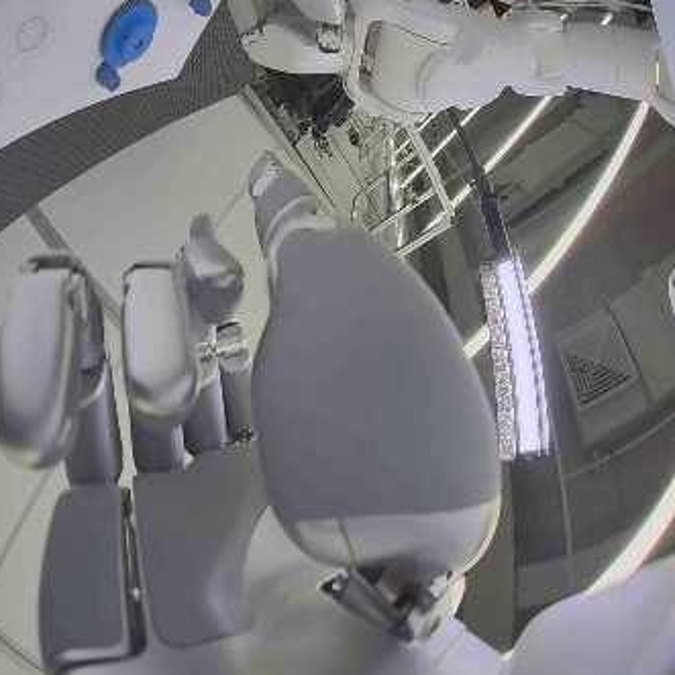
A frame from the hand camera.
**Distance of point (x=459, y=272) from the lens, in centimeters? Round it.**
Around 286 cm.

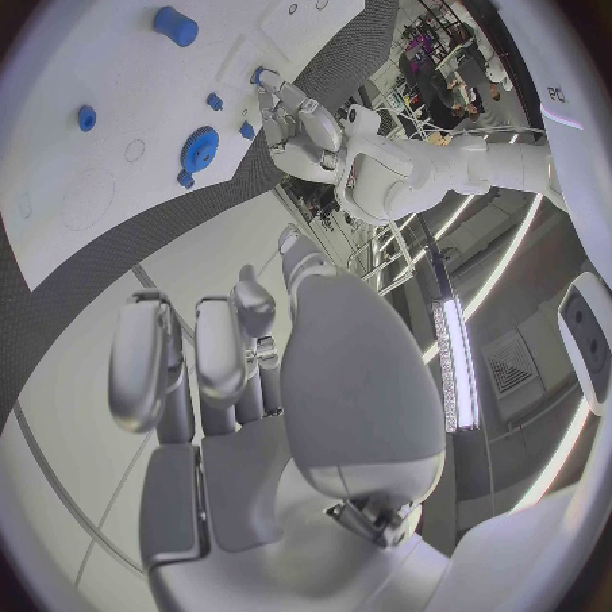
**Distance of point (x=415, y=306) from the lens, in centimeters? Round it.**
Around 266 cm.

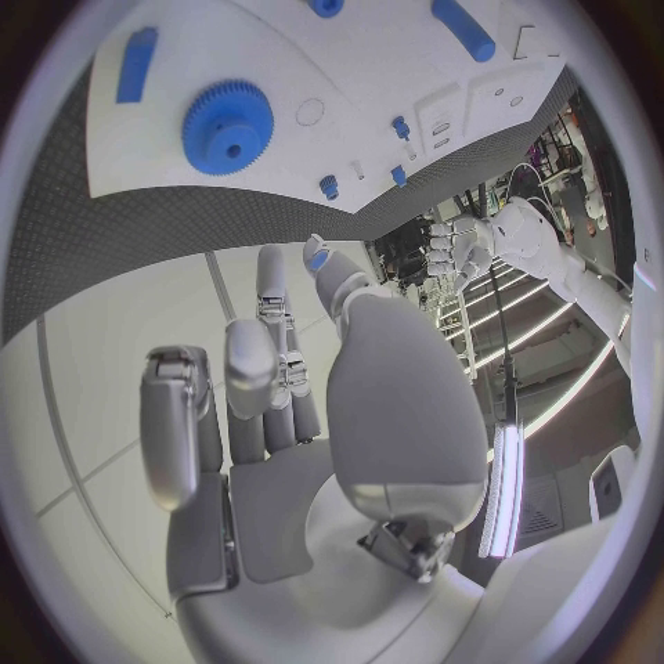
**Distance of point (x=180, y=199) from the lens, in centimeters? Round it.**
Around 13 cm.

